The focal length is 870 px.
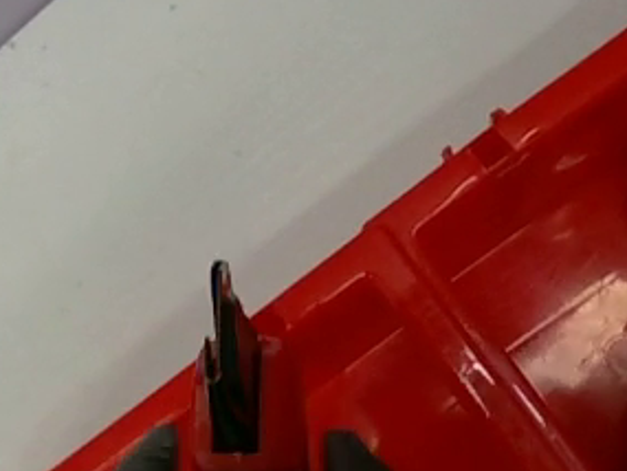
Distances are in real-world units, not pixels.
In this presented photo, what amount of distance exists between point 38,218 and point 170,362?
7.5cm

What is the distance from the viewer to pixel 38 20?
331mm

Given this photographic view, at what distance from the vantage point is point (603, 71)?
0.203m

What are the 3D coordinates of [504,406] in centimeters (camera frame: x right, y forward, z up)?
(4.1, 18.6, -3.7)

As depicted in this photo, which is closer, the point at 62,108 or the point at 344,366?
the point at 344,366

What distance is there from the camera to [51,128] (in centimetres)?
32.0

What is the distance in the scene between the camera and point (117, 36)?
322mm

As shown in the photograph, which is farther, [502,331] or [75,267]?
[75,267]

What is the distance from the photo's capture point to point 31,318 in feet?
0.998

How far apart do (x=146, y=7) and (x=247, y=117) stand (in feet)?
0.197

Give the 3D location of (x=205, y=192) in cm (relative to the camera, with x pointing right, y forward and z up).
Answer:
(-3.8, 30.1, 1.4)

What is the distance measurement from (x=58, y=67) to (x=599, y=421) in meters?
0.225

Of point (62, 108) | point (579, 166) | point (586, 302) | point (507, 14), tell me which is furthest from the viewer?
point (62, 108)

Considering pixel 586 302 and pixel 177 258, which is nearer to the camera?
pixel 586 302

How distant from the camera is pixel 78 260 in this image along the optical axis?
306 millimetres

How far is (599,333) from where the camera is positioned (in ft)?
0.849

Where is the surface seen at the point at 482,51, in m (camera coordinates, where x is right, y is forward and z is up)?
(0.055, 0.292, 0.059)

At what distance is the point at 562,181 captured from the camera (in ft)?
0.803

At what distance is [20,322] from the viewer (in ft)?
1.000

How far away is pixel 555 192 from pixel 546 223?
0.69 inches

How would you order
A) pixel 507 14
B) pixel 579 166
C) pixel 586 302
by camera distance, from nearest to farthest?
1. pixel 579 166
2. pixel 586 302
3. pixel 507 14

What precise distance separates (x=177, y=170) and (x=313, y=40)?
6.5cm

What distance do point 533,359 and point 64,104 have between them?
18.9cm
